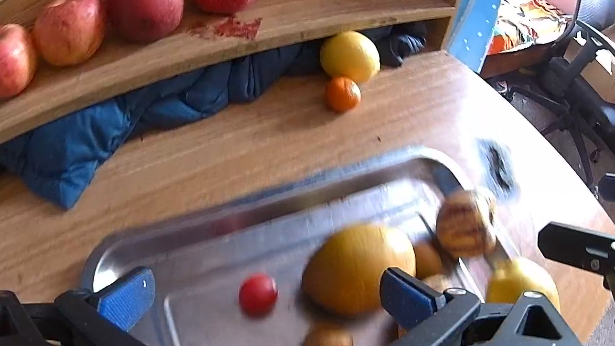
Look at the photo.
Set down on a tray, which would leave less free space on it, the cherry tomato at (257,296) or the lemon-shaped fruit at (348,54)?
The lemon-shaped fruit.
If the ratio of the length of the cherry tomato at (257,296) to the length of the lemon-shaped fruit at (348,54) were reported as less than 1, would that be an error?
No.
